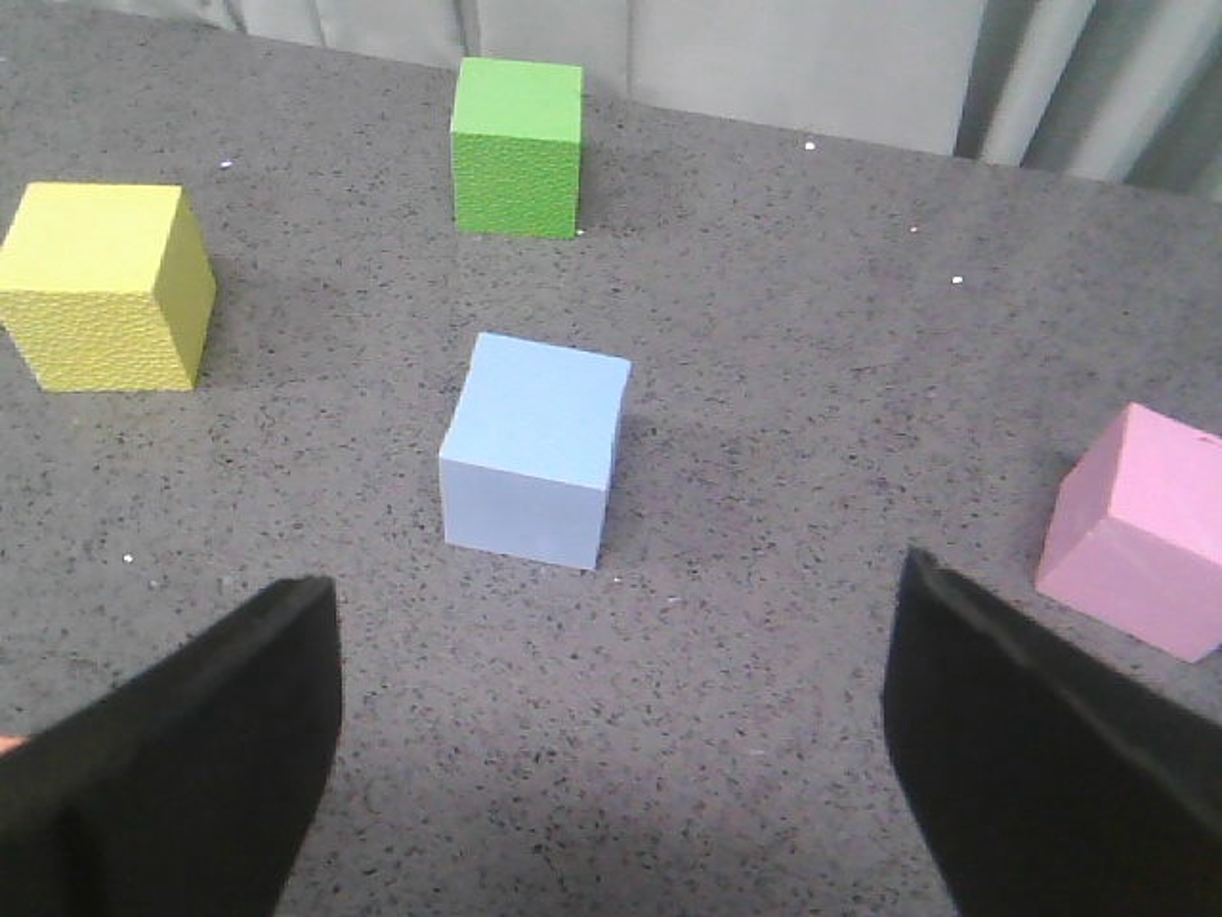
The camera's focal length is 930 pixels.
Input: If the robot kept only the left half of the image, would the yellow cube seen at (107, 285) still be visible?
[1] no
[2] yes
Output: 2
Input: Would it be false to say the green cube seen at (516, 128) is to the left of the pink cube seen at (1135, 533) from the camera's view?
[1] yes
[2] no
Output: 2
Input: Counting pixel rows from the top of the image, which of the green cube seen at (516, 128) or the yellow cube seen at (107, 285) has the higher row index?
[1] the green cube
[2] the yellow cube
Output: 2
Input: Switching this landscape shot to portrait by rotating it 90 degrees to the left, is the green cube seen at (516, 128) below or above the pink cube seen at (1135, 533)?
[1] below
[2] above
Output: 1
